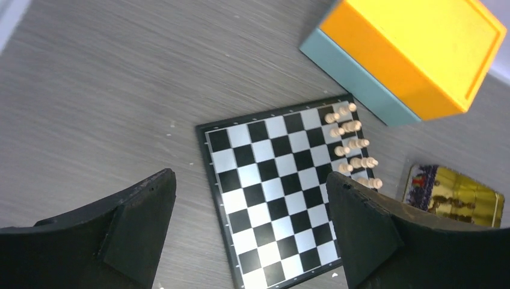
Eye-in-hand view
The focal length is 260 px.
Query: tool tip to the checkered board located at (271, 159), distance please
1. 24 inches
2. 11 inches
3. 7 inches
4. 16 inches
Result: 2. 11 inches
